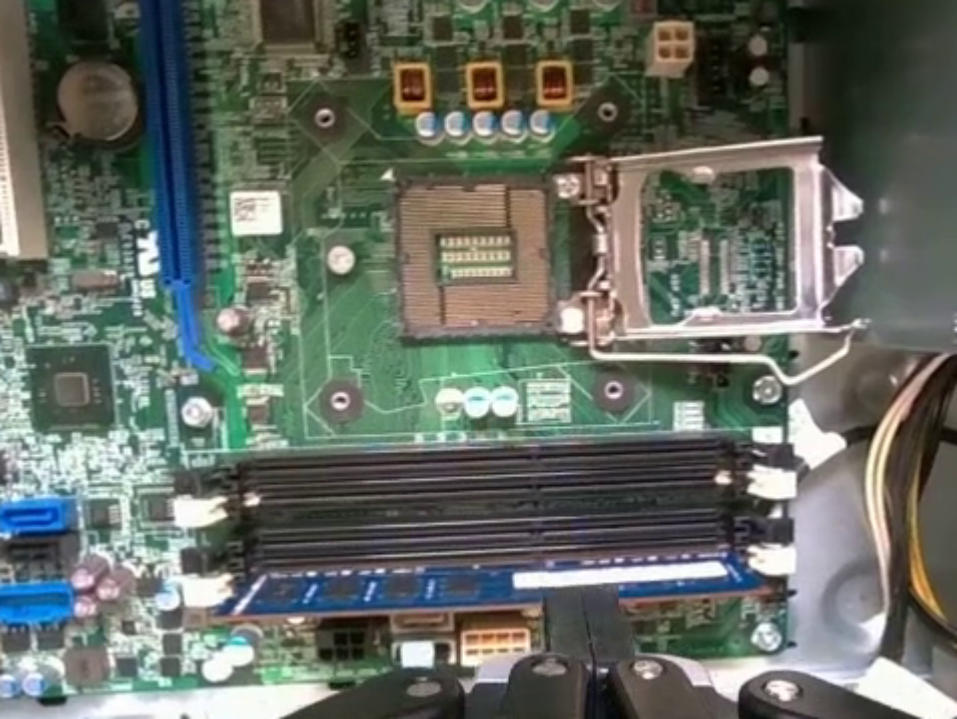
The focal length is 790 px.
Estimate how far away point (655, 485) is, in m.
0.22
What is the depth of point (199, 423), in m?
0.21
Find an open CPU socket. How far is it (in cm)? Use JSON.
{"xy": [473, 257], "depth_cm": 21.4}
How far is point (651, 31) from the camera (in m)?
0.20
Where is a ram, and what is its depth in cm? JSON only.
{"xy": [481, 583], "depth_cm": 20.4}
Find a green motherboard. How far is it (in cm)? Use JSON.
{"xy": [361, 347], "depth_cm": 21.6}
